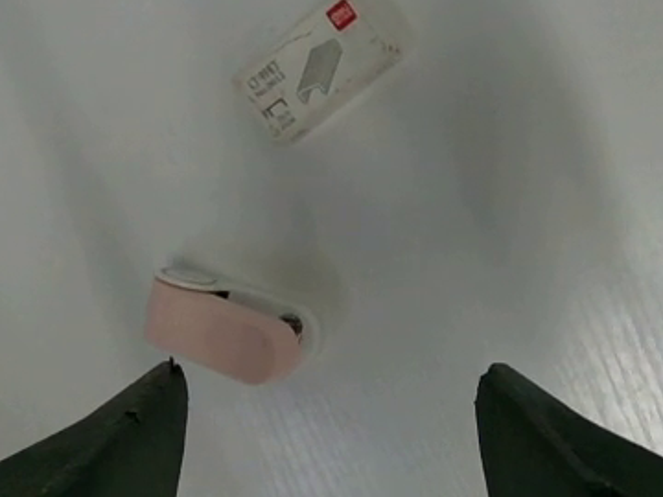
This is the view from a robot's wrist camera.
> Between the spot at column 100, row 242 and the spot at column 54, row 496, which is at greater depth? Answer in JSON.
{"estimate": "spot at column 100, row 242"}
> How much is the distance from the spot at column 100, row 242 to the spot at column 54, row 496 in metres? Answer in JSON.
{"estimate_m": 0.229}
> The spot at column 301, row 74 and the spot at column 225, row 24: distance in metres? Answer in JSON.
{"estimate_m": 0.044}
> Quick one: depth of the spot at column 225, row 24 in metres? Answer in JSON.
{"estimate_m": 0.280}
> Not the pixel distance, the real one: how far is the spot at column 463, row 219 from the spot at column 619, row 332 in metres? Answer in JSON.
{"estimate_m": 0.067}
